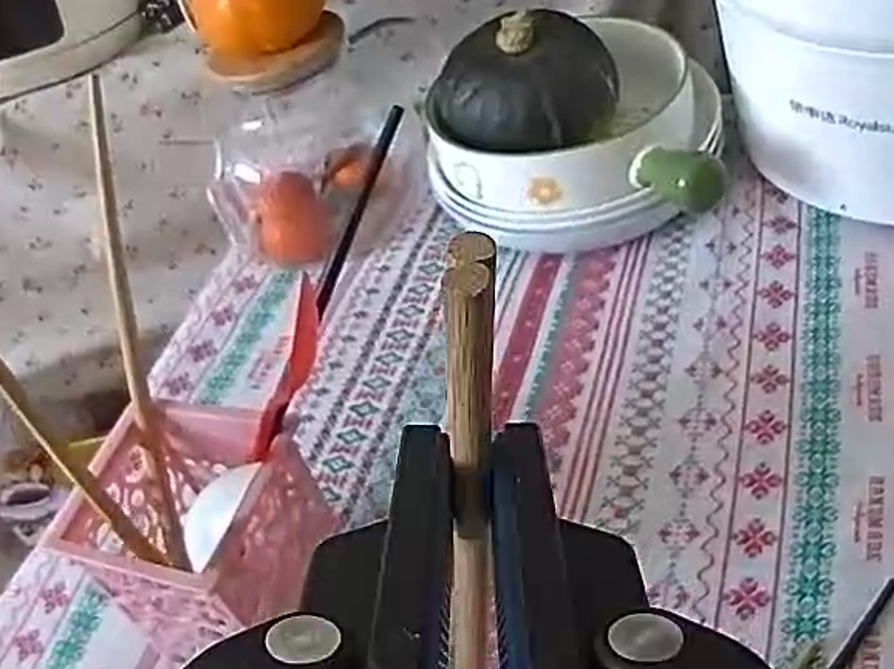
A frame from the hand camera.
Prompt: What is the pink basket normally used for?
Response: It is normally used for holding and organizing small items such as utensils.

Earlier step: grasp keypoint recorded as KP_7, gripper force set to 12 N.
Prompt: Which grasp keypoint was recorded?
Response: The recorded grasp keypoint was KP_7.

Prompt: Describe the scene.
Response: A black gripper holds wooden sticks above a table covered with a colorful patterned cloth. A pink basket with utensils sits on the left, and a dark green squash rests in a white dish at the back. A clear glass container with orange-red items inside and a large white container are also in view.

Prompt: What's the minimum gripper opening that fits around the green squash at (549, 113)? Give it in centimetres. No need to be exact. Digits only.
Response: 10

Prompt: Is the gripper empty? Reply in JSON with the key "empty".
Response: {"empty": false}

